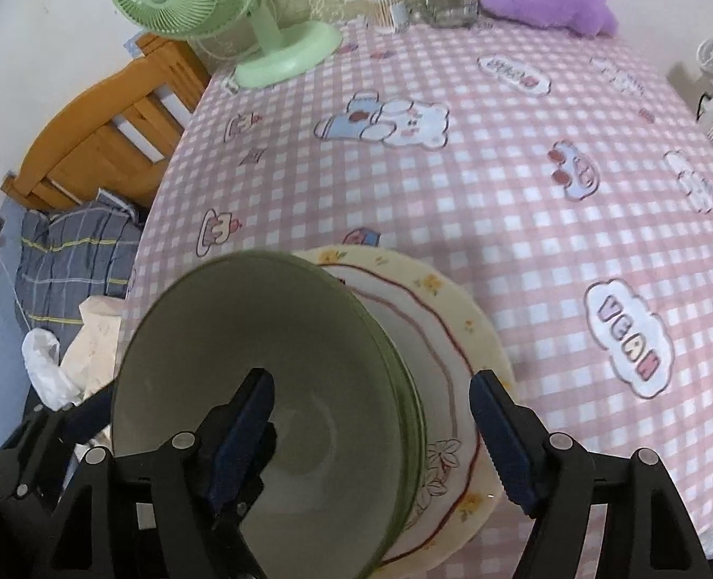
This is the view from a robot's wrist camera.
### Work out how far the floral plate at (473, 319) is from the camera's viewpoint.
16.5 centimeters

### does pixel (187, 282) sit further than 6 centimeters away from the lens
yep

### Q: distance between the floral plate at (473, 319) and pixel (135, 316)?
31.9 centimeters

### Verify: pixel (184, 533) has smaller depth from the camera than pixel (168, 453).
yep

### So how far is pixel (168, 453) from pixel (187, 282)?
7.3 centimeters

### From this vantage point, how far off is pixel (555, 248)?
20.6 centimeters

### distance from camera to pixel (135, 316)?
28.8 centimeters

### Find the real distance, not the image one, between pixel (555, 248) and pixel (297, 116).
29.5 centimeters

